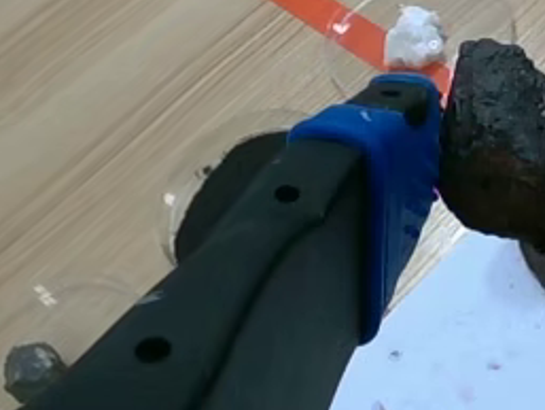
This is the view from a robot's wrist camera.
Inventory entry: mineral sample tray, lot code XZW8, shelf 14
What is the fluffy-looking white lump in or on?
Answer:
The white lump is in a clear round dish.
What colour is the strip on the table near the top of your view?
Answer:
The strip is orange-red.
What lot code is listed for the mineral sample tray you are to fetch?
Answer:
XZW8
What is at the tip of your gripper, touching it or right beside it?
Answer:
A dark, rough-surfaced chunk is right at the tip of my gripper.
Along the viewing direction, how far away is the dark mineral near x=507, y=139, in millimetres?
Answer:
123
